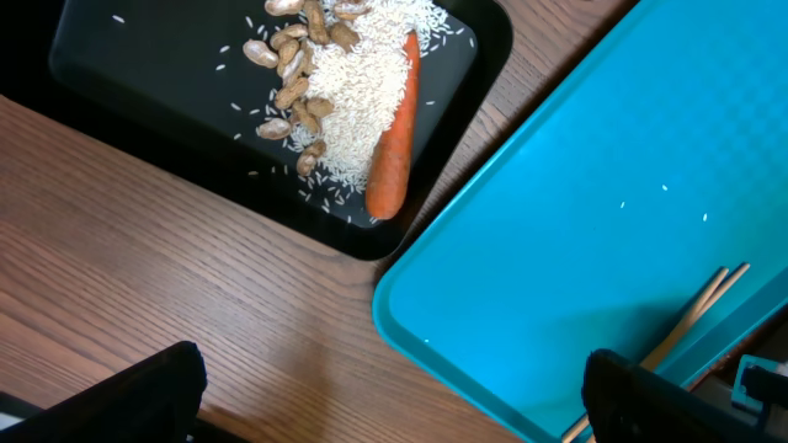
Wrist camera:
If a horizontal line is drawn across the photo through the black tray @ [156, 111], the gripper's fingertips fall below it.
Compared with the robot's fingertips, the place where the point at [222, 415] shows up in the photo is lower.
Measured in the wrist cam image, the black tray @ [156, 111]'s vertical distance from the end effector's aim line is 21 millimetres up.
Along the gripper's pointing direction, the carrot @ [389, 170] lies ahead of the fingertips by 193 millimetres.
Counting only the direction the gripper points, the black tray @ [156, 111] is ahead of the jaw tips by 207 millimetres.
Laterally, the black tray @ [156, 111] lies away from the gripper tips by 163 millimetres to the left.
